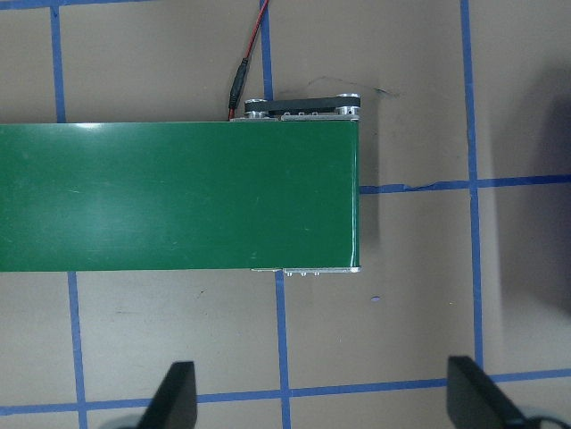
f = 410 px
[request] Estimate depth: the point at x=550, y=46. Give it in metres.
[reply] 0.492
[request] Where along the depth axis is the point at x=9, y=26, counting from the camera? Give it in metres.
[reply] 0.475
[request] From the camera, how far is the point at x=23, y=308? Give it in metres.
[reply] 0.490
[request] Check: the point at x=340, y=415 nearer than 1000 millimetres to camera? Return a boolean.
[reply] True
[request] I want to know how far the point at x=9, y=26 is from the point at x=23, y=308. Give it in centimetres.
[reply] 33.2
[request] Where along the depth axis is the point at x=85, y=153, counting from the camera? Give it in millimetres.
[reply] 414
